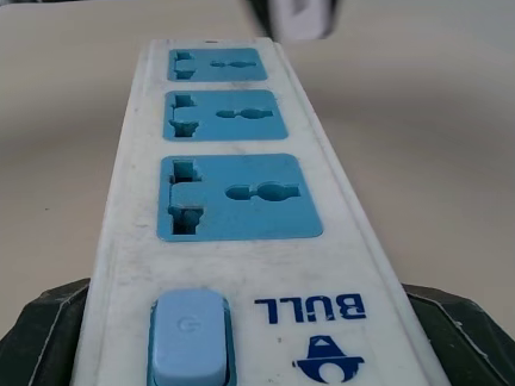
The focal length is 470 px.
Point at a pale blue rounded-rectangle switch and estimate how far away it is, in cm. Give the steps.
Position in the image: (190, 356)
Opposite edges: (151, 341), (225, 341)
Span in the image = 225 - 151 = 74 px
Physical span ≈ 1.0 cm
Distance = focal length · physical span / span in the image = 470 · 1.0 / 74 = 6.4 cm
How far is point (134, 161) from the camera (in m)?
0.114
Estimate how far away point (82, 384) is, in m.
0.065
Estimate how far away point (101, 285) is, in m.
0.079
